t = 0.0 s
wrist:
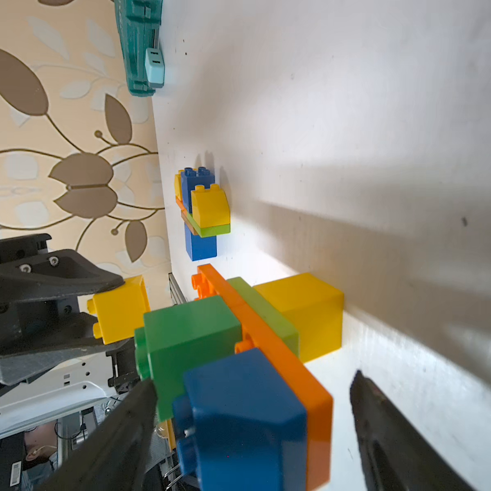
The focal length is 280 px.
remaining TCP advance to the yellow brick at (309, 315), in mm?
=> 39
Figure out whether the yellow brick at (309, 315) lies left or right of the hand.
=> right
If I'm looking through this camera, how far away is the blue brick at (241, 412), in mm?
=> 75
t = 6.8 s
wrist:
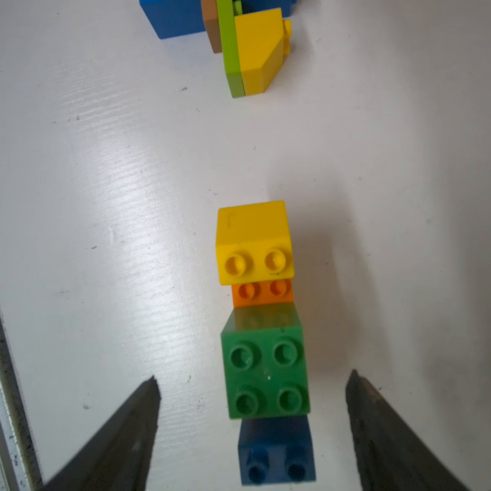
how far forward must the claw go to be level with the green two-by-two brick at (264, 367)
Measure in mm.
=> 16
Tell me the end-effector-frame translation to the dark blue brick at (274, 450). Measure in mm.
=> 11 right, 41 down and 7 forward
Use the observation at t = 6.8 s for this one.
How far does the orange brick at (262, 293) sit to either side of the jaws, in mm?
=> 7 right
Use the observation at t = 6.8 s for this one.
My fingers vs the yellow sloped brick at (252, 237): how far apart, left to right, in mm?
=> 2 right
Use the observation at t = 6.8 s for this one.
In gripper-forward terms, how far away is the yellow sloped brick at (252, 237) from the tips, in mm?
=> 52
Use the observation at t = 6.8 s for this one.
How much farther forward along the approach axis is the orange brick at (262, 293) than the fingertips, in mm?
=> 52
